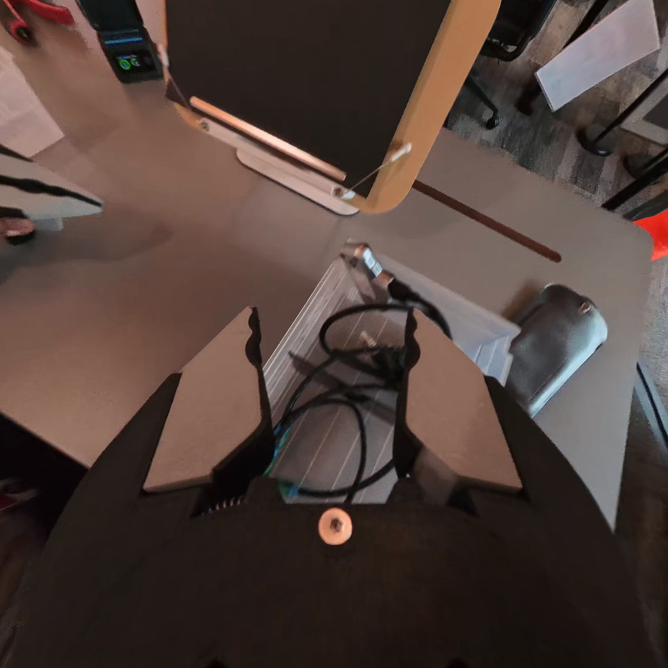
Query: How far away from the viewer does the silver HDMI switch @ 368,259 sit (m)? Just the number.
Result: 0.274
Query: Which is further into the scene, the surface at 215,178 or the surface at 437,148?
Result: surface at 437,148
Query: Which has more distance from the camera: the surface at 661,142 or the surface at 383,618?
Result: surface at 661,142
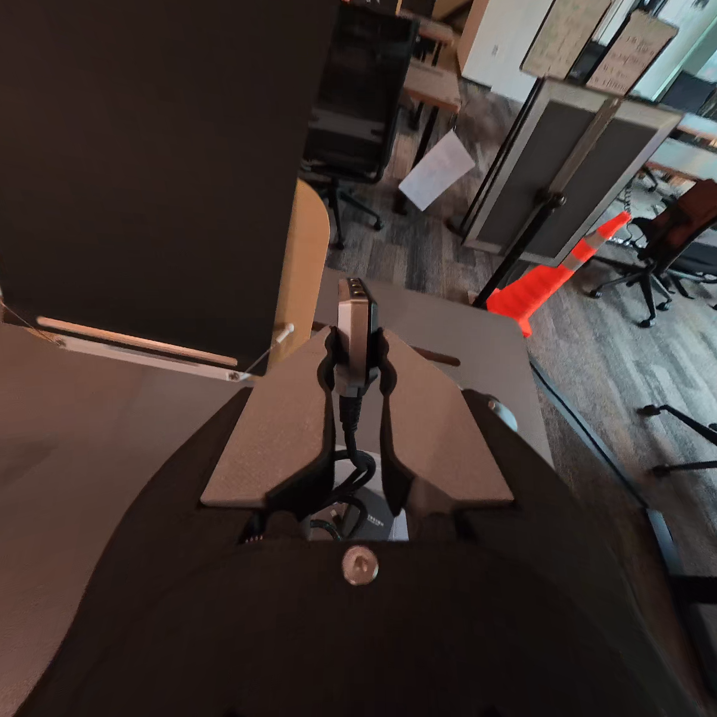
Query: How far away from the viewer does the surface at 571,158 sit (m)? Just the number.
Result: 0.557
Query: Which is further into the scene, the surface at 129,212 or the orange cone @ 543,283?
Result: orange cone @ 543,283
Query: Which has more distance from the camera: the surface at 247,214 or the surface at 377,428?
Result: surface at 377,428
